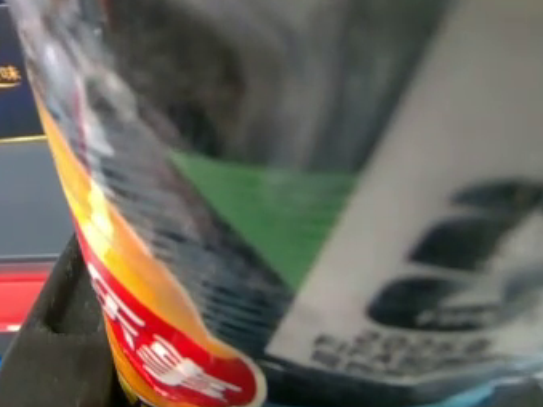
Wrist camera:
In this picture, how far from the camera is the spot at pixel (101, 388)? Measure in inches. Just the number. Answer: 3
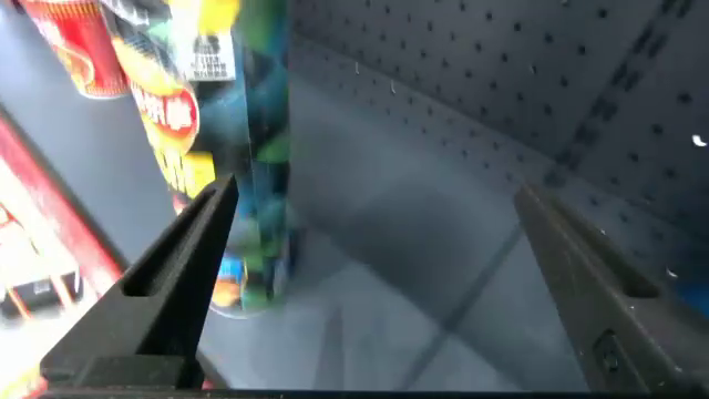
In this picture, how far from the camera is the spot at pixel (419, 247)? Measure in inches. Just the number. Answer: 13
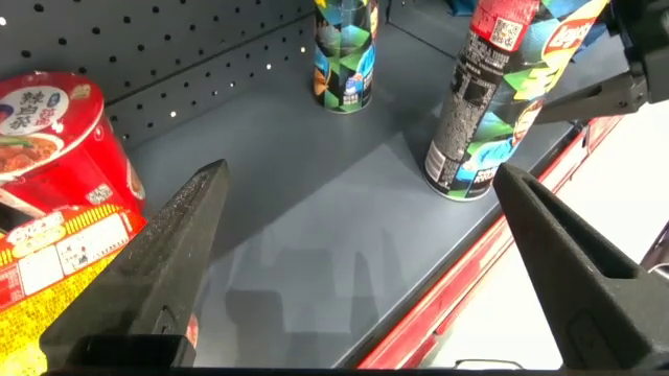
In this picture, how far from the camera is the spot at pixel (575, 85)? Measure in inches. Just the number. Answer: 17
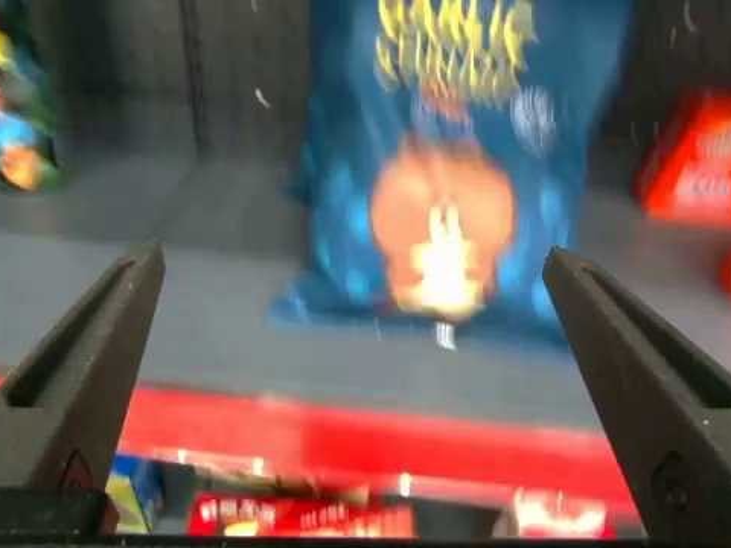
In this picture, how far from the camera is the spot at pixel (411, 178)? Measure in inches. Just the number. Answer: 11
